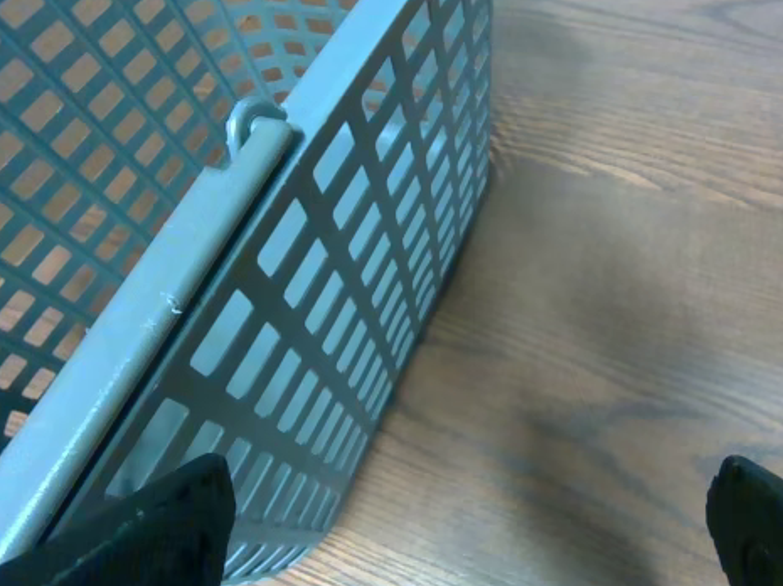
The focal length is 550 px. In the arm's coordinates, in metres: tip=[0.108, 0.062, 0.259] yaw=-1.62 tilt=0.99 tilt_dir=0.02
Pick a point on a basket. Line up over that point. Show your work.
Basket: at (248, 273)
Going straight down, the gripper lands at: (511, 577)
Error right in the image ≈ -0.057 m
Error up in the image ≈ 0.055 m
Image right, in the arm's axes = (cos(yaw), sin(yaw)) = (cos(-1.62), sin(-1.62)) = (-0.049, -0.999)
Image up, in the arm's axes = (-sin(yaw), cos(yaw)) = (0.999, -0.049)
Move = error right · image right + error up · image up = -0.057 · (-0.049, -0.999) + 0.055 · (0.999, -0.049) = (0.058, 0.054) m
Goal = tip + move = (0.108, 0.062) + (0.058, 0.054) = (0.166, 0.116) m
Distance to move = √(0.058² + 0.054²) = 0.079 m
Lined up to begin with (within 0.02 m)? 0.079 ≥ 0.02, so no
